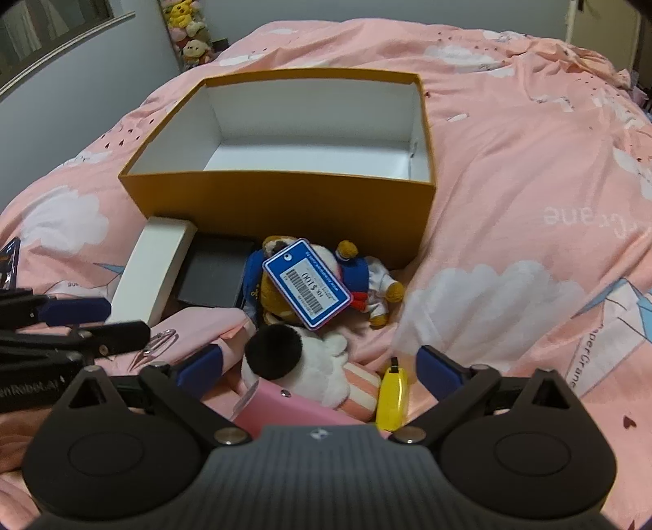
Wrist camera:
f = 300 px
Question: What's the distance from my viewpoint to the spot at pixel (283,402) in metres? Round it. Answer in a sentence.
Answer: The spot at pixel (283,402) sits about 0.16 m away.

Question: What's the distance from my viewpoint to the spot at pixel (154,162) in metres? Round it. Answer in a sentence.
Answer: The spot at pixel (154,162) sits about 0.29 m away.

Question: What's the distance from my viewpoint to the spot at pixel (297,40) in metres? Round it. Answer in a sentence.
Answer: The spot at pixel (297,40) sits about 0.63 m away.

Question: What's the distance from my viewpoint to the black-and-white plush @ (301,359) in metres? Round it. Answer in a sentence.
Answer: The black-and-white plush @ (301,359) sits about 0.19 m away.

